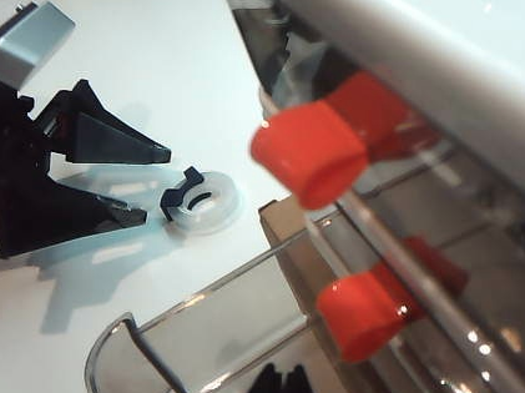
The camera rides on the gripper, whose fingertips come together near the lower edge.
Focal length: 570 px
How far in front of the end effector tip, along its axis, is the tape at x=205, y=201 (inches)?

The tape at x=205, y=201: 10.6 inches.

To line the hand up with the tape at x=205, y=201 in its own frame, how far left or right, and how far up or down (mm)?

The gripper should go 92 millimetres to the left and 150 millimetres down.

